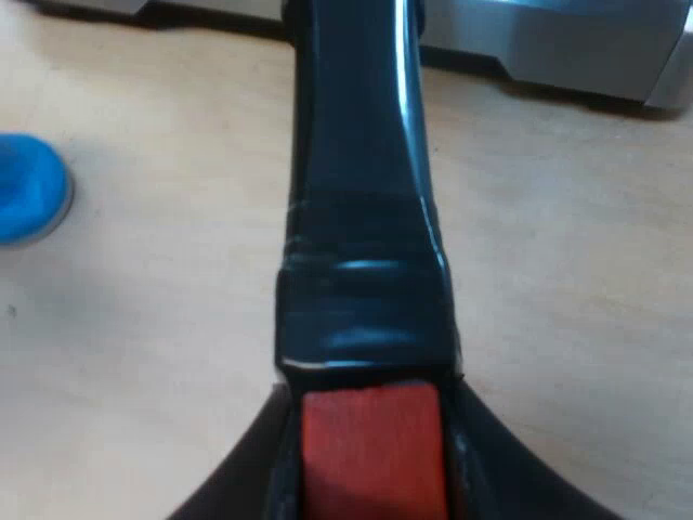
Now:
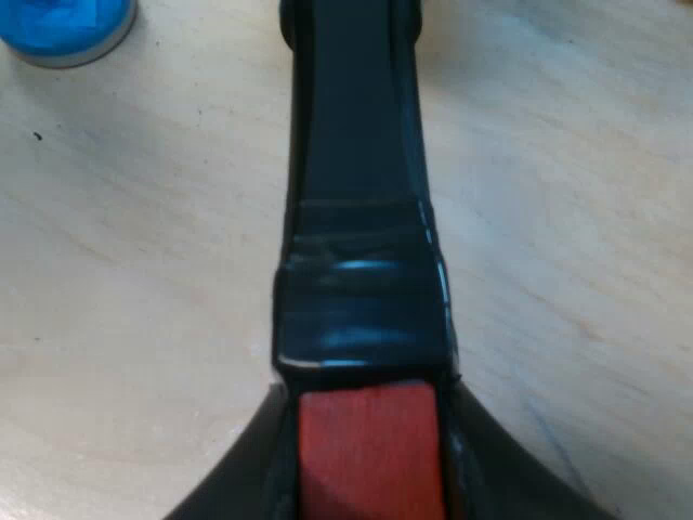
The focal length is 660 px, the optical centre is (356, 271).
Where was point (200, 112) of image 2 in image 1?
[144, 262]
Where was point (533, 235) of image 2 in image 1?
hidden
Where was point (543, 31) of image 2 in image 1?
hidden
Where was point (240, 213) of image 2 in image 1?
[193, 344]
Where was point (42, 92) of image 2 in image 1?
[7, 269]
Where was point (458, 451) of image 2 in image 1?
on the gripper
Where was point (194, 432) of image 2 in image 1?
out of view
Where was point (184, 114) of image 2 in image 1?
[131, 267]
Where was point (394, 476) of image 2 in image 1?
moved
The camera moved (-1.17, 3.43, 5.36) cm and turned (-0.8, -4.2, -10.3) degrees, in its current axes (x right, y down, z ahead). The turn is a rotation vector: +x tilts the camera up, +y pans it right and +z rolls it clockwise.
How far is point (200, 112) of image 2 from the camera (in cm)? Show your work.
Same point in image 1: (144, 262)
Lens distortion: small
Corrected for the turn = (144, 262) rotated by (0.8, 4.2, 10.3) degrees = (202, 220)
Disparity in y = 220 - 112 = 108 px
Pixels from centre = 220 - 271 = -51 px
Depth = (focal length * move down - pixels from centre * move ahead) / disparity = (660 * 3.43 - (-51) * 5.36) / 108 = (2263.8 - (-273.36)) / 108 = 2537.16 / 108 = 23.5 cm
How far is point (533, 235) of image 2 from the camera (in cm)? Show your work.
Same point in image 1: hidden, so can't triangulate
Depth by eye ≈ 21.4 cm
